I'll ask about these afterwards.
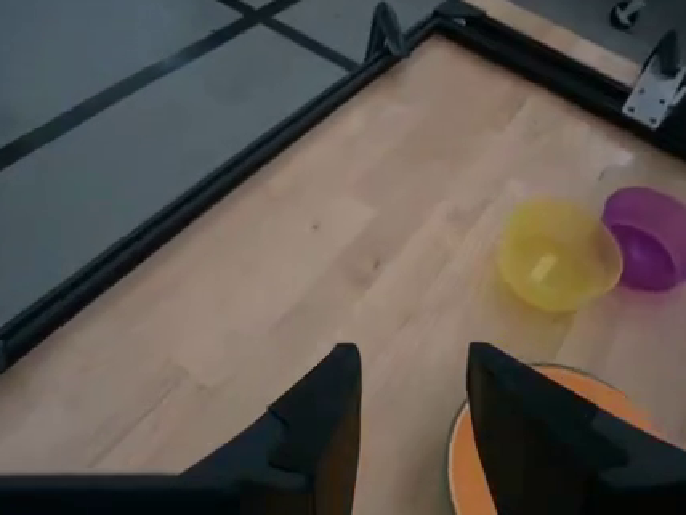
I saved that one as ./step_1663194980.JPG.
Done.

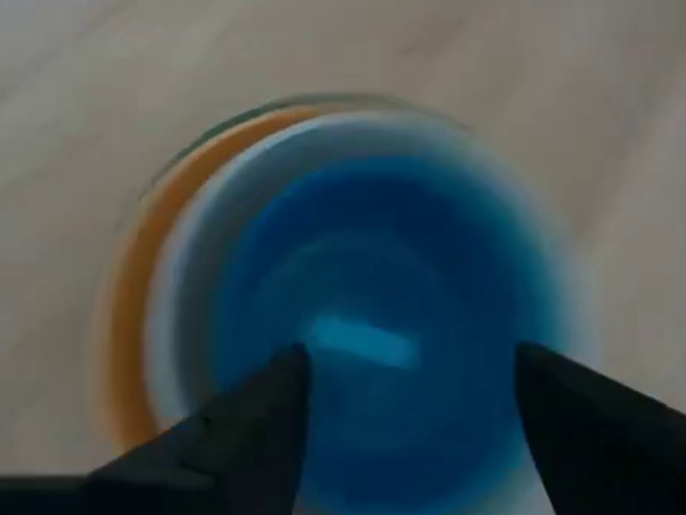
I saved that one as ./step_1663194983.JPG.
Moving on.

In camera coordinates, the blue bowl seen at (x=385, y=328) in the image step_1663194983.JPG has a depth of 20.2 centimetres.
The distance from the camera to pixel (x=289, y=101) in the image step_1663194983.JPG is 25.3 centimetres.
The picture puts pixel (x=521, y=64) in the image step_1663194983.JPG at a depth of 29.5 centimetres.
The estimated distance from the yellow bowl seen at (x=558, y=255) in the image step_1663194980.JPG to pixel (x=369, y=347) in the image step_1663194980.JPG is 23.3 centimetres.
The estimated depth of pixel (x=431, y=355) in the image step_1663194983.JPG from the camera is 20.0 centimetres.
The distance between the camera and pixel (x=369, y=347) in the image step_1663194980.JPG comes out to 43.6 centimetres.
